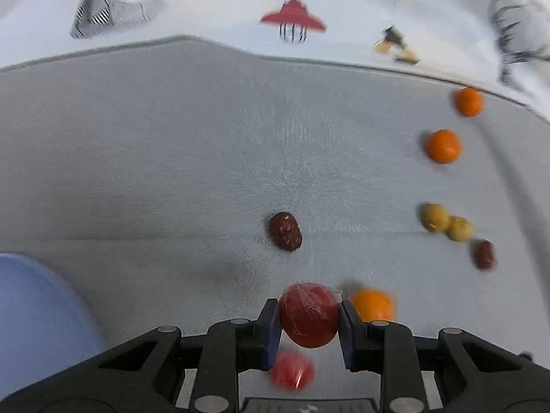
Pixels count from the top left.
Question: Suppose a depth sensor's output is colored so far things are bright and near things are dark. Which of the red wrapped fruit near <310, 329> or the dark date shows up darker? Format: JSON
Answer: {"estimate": "the red wrapped fruit"}

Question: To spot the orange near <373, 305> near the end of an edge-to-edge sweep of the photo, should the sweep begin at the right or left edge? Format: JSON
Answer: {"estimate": "left"}

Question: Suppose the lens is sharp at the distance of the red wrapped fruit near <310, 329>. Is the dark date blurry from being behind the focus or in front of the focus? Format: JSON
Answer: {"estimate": "behind the focus"}

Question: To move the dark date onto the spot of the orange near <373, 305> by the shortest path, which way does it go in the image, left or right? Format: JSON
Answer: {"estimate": "right"}

